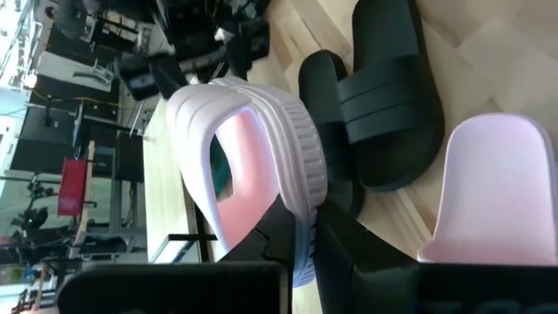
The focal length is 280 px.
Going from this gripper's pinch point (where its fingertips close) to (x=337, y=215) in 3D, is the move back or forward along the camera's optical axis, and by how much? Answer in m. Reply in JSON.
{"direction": "back", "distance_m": 0.025}

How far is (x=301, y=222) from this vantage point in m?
0.090

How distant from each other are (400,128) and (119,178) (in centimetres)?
378.9

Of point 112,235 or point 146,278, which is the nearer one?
point 146,278

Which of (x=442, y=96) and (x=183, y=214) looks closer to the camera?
(x=442, y=96)

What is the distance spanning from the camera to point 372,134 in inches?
12.54

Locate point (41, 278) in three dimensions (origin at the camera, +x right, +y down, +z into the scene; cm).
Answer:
(-275.5, 137.1, 321.6)

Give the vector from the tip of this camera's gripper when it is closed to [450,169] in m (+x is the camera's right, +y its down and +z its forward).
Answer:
(0.155, -0.009, 0.164)

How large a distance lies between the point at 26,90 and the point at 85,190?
6.230 ft

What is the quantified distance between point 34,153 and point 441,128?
4.635 m

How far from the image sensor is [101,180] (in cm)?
344.1

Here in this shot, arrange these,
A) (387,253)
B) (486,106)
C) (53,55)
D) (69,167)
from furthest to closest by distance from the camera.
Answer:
(53,55), (69,167), (486,106), (387,253)

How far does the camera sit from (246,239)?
0.069m

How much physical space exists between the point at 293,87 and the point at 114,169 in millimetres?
3627

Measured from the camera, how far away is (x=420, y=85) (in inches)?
11.82

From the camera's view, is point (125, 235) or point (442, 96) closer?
point (442, 96)

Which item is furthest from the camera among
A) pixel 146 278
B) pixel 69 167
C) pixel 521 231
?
pixel 69 167

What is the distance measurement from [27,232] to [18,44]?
2.563m

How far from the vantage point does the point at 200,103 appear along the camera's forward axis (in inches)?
5.02

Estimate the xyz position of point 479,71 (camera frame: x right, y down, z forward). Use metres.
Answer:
(0.207, -0.092, 0.292)

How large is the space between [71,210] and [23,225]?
80.0 centimetres

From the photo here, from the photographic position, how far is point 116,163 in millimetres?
3499

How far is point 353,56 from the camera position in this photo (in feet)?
1.409

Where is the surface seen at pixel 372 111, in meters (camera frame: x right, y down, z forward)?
(0.102, -0.054, 0.315)

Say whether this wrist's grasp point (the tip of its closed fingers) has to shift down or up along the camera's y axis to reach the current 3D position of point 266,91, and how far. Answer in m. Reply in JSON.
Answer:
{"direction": "up", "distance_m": 0.046}

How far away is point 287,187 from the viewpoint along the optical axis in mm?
93

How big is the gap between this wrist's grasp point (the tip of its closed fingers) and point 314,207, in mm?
17
